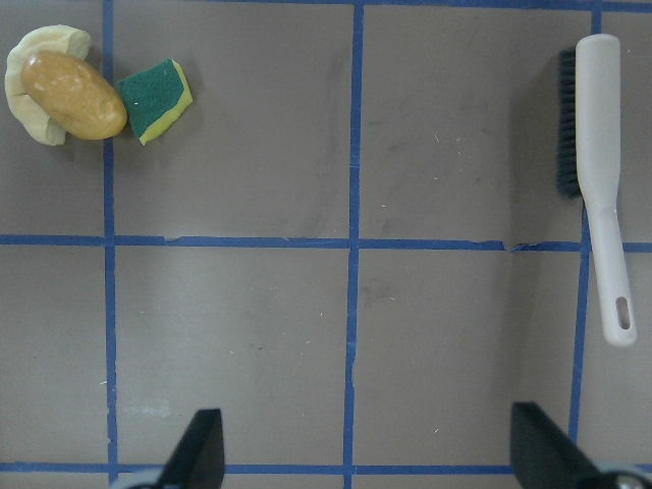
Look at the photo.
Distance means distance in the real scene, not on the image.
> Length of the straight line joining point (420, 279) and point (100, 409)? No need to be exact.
About 353 millimeters.
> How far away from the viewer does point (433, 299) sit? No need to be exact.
About 481 millimeters.
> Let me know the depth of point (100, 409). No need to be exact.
About 484 millimeters.
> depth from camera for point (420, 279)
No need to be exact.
About 479 millimeters.
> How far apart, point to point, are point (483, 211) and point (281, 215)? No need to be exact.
About 202 millimeters.
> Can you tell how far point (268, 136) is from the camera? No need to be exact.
About 463 millimeters.
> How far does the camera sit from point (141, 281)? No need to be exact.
About 473 millimeters.
